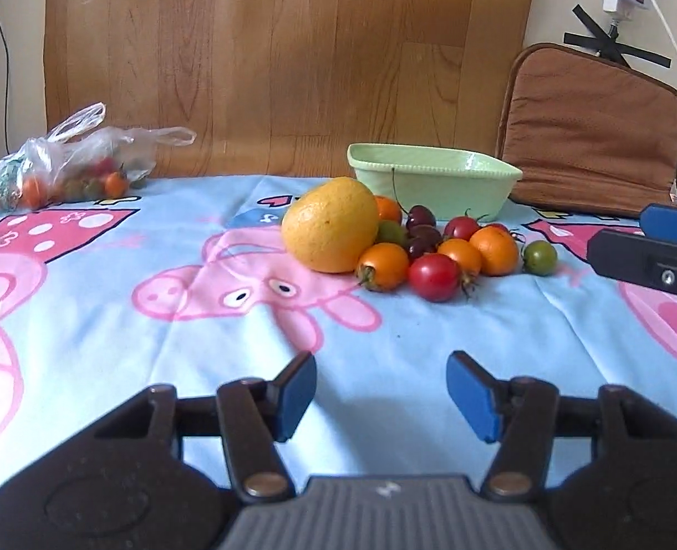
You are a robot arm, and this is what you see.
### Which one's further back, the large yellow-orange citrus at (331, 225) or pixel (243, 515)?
Of the large yellow-orange citrus at (331, 225) and pixel (243, 515), the more distant from the viewpoint is the large yellow-orange citrus at (331, 225).

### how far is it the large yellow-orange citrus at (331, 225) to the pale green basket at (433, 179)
The distance separating the large yellow-orange citrus at (331, 225) and the pale green basket at (433, 179) is roughly 15.1 centimeters.

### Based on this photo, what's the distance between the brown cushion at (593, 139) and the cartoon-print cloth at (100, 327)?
The segment joining the brown cushion at (593, 139) and the cartoon-print cloth at (100, 327) has a length of 67.2 centimeters.

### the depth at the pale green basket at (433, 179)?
Seen from the camera, the pale green basket at (433, 179) lies at a depth of 36.0 centimeters.

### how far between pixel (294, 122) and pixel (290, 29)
The real-world distance between pixel (294, 122) and pixel (290, 29) is approximately 13.6 centimeters.

